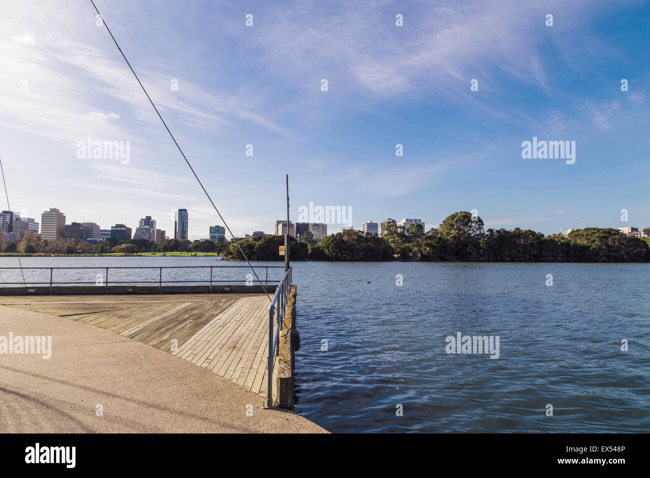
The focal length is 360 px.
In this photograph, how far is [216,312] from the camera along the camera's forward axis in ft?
38.9

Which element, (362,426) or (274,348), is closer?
(274,348)

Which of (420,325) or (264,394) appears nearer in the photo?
(264,394)

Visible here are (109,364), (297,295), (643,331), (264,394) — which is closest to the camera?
(264,394)

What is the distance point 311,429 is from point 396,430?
2.63 m

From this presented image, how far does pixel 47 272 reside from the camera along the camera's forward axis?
76938mm

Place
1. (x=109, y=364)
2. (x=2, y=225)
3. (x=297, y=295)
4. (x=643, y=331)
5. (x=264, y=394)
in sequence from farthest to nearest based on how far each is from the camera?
1. (x=2, y=225)
2. (x=297, y=295)
3. (x=643, y=331)
4. (x=109, y=364)
5. (x=264, y=394)

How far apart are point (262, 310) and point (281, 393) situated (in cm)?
796

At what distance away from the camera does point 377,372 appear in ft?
30.5

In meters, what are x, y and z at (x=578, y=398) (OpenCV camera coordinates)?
(5.53, 3.48, 7.85)

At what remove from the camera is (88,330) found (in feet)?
28.5

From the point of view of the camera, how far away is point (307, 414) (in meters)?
6.62

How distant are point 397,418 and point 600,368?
23.8 feet

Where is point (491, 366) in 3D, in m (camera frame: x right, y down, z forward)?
(4.60, 3.52, 9.94)

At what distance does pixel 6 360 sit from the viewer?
6234 mm

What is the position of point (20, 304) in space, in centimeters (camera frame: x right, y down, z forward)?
(-1056, 226, 1248)

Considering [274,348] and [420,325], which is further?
[420,325]

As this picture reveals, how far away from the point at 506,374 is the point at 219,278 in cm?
7475

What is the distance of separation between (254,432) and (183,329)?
5.93 meters

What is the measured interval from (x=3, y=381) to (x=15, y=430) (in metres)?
1.98

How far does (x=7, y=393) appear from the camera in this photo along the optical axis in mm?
4816

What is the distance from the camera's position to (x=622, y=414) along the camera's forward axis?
7227 mm
